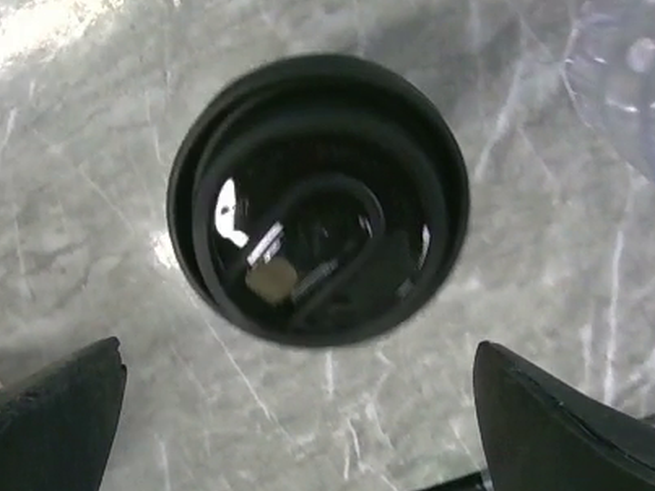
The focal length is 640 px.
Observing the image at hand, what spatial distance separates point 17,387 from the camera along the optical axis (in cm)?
11.1

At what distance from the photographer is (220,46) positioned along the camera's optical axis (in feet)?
0.854

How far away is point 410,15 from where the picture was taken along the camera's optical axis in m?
0.259

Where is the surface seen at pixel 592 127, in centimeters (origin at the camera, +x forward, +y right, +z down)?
(27.7, 11.3, -5.0)

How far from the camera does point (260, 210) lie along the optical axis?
0.174 metres

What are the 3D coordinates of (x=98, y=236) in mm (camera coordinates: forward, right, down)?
(290, -104, -4)

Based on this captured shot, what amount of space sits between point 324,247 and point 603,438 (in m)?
0.101

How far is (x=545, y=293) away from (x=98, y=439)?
0.768 feet

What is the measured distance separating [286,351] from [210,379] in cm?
4.2

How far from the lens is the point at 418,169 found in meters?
0.171

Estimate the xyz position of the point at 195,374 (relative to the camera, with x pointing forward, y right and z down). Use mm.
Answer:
(320, -67, 66)

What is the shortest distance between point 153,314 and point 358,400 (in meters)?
0.113

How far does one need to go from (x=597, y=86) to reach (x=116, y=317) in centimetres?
24.0

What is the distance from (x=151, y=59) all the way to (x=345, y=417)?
0.197 m

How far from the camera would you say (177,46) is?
0.853 feet

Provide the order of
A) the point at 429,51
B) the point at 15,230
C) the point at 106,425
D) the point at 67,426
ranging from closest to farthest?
1. the point at 67,426
2. the point at 106,425
3. the point at 429,51
4. the point at 15,230

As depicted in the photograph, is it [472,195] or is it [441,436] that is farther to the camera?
[441,436]

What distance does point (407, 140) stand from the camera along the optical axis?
16.9 cm

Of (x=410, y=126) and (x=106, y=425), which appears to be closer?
(x=106, y=425)

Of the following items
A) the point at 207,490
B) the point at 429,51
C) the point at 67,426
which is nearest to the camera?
the point at 67,426

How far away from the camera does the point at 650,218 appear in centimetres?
29.5

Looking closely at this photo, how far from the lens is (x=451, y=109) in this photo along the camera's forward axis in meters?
0.273

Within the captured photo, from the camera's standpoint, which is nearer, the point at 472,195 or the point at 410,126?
the point at 410,126
